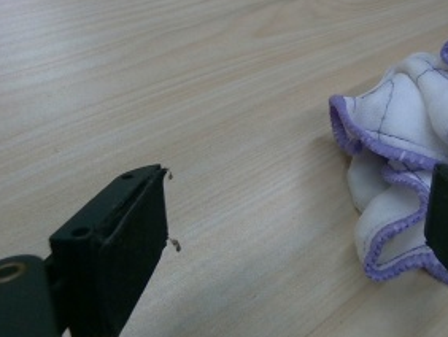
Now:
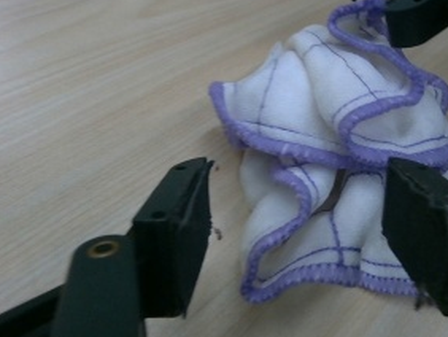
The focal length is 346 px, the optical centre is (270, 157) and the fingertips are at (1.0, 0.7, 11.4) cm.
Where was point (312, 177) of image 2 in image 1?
[425, 182]
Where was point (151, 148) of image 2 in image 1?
[270, 147]
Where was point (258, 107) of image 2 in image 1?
[380, 118]
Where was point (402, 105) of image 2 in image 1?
out of view
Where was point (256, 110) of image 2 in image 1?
[378, 121]
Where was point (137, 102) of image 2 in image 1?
[258, 108]
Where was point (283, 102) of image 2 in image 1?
[401, 116]
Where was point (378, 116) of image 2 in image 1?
out of view
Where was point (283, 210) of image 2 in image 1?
[399, 207]
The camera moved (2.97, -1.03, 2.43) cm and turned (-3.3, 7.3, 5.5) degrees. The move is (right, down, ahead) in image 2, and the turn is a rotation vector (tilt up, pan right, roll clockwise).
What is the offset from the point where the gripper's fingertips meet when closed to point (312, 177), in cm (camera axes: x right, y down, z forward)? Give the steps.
Same point in image 1: (425, 182)
Lens distortion: small
Without the rotation = (425, 182) rotated by (3.3, -7.3, -5.5) degrees = (375, 149)
Parallax in x = 375 - 312 = 63 px
Pixels from centre = 375 - 270 = 105 px
Depth = (focal length * move right - pixels from centre * move ahead) / parallax = (346 * 2.97 - 105 * 2.43) / 63 = (1027.62 - 255.15) / 63 = 772.47 / 63 = 12.3 cm
Right of the camera = (x - centre x) * depth / focal length = (312 - 270) * 12.3 / 346 = 1.5 cm
Down from the camera = (y - centre y) * depth / focal length = (177 - 157) * 12.3 / 346 = 0.7 cm
From the fingertips = (right, down, depth) - fingertips = (1.5, 0.7, 12.3) - (1.0, 0.7, 11.4) = (0.5, 0.0, 0.9) cm
If I closed now, would that point be between the fingertips? maybe
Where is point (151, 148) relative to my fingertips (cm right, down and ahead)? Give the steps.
Same point in image 1: (270, 147)
Lens distortion: small
Without the rotation = (270, 147) rotated by (3.3, -7.3, -5.5) degrees = (224, 129)
Parallax in x = 224 - 151 = 73 px
Pixels from centre = 224 - 270 = -46 px
Depth = (focal length * move right - pixels from centre * move ahead) / parallax = (346 * 2.97 - (-46) * 2.43) / 73 = (1027.62 - (-111.78)) / 73 = 1139.4 / 73 = 15.6 cm
Right of the camera = (x - centre x) * depth / focal length = (151 - 270) * 15.6 / 346 = -5.4 cm
Down from the camera = (y - centre y) * depth / focal length = (148 - 157) * 15.6 / 346 = -0.4 cm
From the fingertips = (right, down, depth) - fingertips = (-5.4, -0.4, 15.6) - (1.0, 0.7, 11.4) = (-6.4, -1.1, 4.2) cm
If I closed now, would that point be between the fingertips? no
